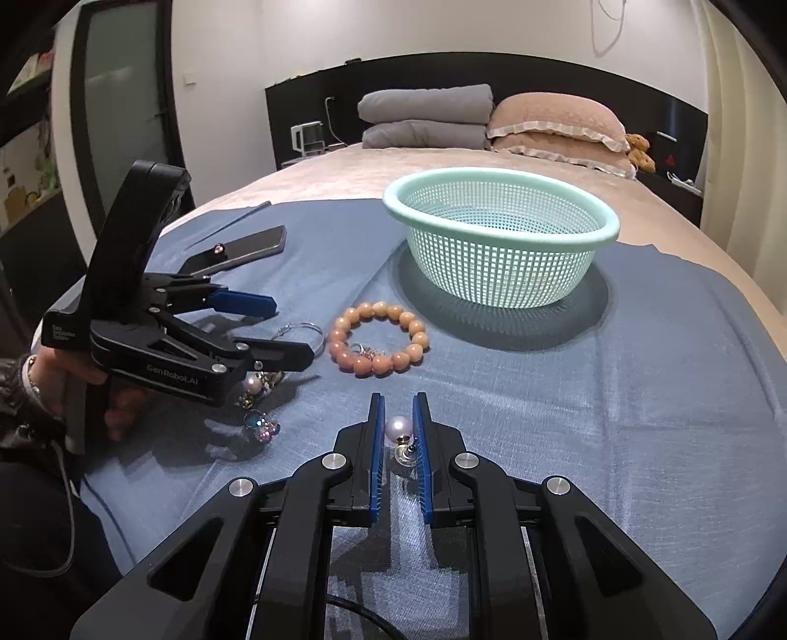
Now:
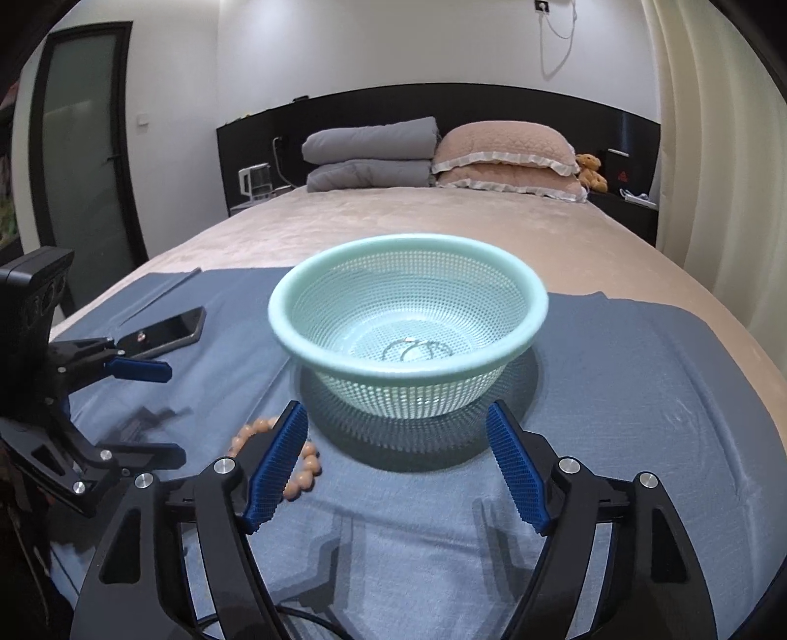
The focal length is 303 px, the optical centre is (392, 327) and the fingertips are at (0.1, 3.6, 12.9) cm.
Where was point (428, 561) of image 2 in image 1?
[539, 424]
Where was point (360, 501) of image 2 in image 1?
[470, 373]
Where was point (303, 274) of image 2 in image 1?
[407, 184]
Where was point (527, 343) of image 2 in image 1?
[608, 243]
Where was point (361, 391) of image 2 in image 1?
[476, 255]
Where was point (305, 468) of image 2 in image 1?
[416, 341]
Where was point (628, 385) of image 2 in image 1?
[681, 315]
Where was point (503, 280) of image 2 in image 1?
[577, 210]
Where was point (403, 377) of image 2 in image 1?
[513, 239]
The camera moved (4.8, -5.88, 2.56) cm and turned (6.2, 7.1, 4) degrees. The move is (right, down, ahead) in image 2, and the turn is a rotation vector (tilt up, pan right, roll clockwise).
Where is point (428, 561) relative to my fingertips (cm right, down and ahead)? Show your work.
In image 1: (539, 424)
Lens distortion: too large to triangulate
Depth ≈ 12.3 cm
Right of the camera ≈ 1.9 cm
Down from the camera ≈ 12.3 cm
Offset = (right, down, depth) - fingertips = (1.9, 12.3, 12.3) - (0.1, 3.6, 12.9) = (1.8, 8.7, -0.6) cm
If I closed now, would that point be between the fingertips? no
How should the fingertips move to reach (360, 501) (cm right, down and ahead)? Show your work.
In image 1: (470, 373)
Lens distortion: too large to triangulate
Depth ≈ 15.8 cm
Right of the camera ≈ -1.9 cm
Down from the camera ≈ 10.3 cm
Offset = (right, down, depth) - fingertips = (-1.9, 10.3, 15.8) - (0.1, 3.6, 12.9) = (-2.0, 6.7, 2.9) cm
If I closed now, would that point be between the fingertips? no
